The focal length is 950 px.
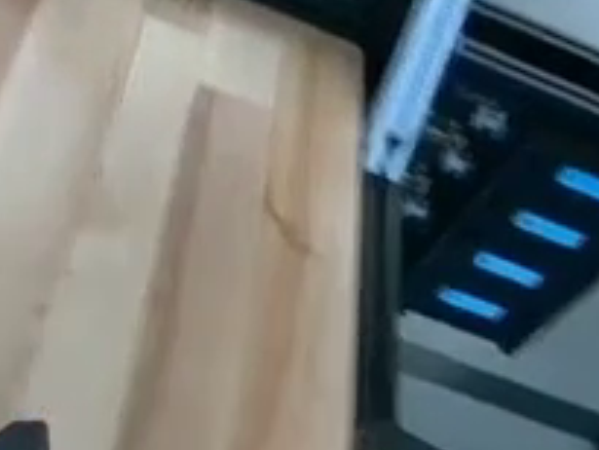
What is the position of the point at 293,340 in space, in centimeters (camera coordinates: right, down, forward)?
(-0.4, 4.9, 40.6)

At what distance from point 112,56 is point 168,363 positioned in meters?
0.179

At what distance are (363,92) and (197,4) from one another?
4.12 inches

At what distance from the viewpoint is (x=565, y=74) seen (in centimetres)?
64.7

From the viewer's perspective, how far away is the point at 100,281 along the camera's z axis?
37.8 centimetres

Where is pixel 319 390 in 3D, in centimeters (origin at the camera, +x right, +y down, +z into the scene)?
(0.7, 6.9, 39.6)

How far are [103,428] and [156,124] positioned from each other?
0.559ft

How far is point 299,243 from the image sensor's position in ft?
1.466

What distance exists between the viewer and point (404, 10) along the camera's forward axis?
542 mm

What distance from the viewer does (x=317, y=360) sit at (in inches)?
15.94

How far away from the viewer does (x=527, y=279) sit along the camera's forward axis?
2.238ft

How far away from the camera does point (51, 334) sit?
352 mm

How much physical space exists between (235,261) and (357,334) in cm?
6.3

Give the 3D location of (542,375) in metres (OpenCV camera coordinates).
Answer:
(0.414, 0.267, 1.738)

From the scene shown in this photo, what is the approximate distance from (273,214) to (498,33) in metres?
0.253

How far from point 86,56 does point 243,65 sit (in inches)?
3.54

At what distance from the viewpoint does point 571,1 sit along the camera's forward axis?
271.8 cm

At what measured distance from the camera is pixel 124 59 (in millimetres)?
476
